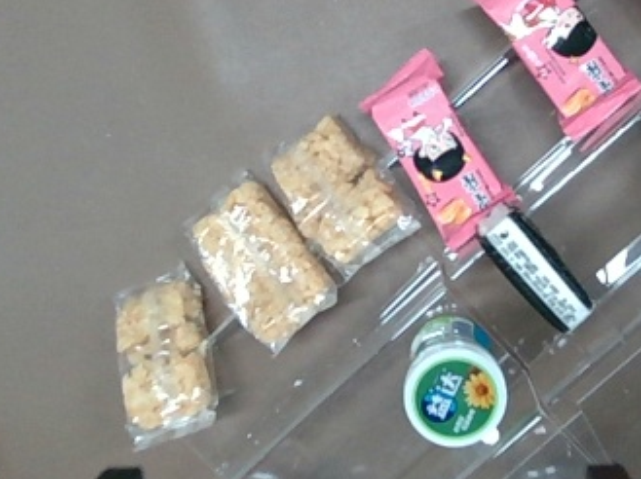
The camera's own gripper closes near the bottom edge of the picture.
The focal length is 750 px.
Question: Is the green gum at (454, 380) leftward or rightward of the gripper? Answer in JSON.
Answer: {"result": "right"}

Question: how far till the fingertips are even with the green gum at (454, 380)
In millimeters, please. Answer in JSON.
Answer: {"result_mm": 238}

